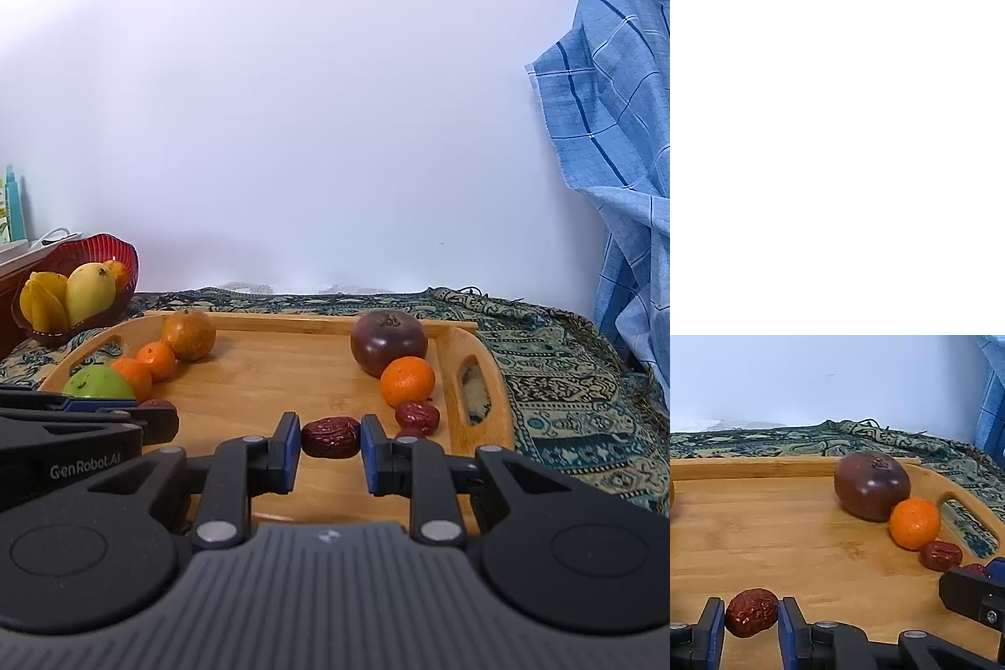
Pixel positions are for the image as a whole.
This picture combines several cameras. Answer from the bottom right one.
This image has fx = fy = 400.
Is the red date located at (753, 613) or the tray located at (750, 548) the nearer one? Tell me briefly.
The red date is in front.
Let me know the depth of pixel (952, 622). Tell me briefly.
That's 0.244 m.
Measure how far pixel (890, 611) and the tray located at (750, 548) are from each other. Tell me briefly.
My estimate is 0.105 m.
Does pixel (708, 365) appear closer to the camera than pixel (890, 611) in this picture? (Y/N)
N
Is pixel (884, 448) more distant from the camera than 1 m? (Y/N)
N
